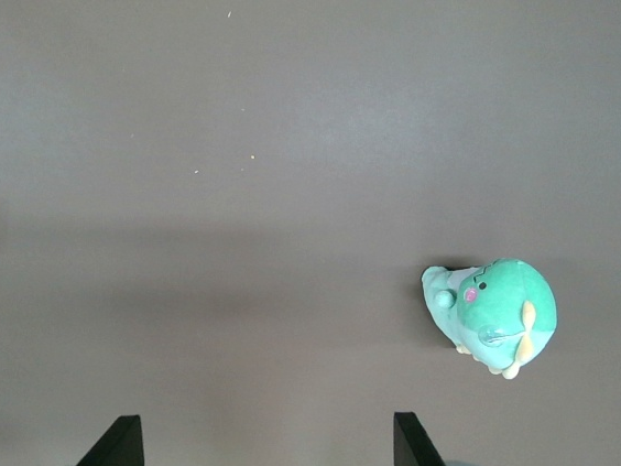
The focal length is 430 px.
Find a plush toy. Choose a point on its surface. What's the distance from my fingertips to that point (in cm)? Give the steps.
Where the fingertips would meet: at (268, 421), depth ≈ 16.4 cm
Plush toy: at (493, 309), depth ≈ 45.1 cm
Ahead = object depth − fingertip depth = 45.1 − 16.4 = 28.7 cm
Right of the fingertips ≈ 22.0 cm
Down from the fingertips ≈ -1.4 cm
Straight-line distance = √(ahead² + right² + down²) = √(28.7² + 22.0² + (-1.4)²) = 36.2 cm
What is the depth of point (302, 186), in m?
0.591
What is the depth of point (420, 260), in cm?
61.0
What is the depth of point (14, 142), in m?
0.581
